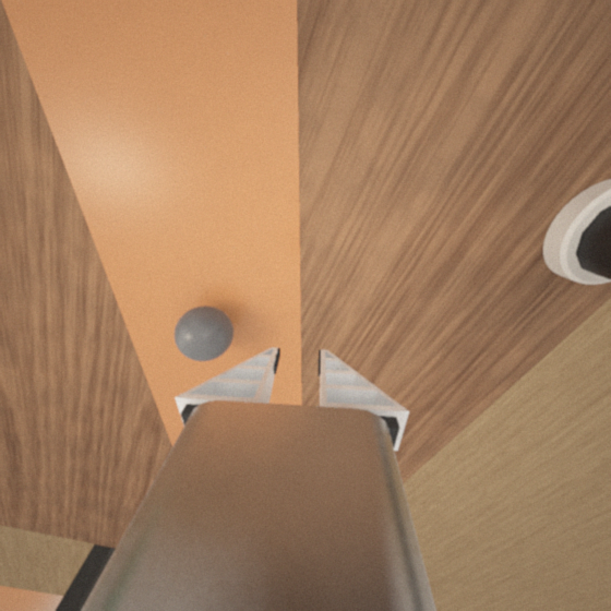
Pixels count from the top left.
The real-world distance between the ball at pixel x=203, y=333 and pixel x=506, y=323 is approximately 320 millimeters.
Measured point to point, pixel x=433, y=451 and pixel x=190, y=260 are 429 millimeters apart.
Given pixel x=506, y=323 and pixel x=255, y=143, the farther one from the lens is pixel x=506, y=323.
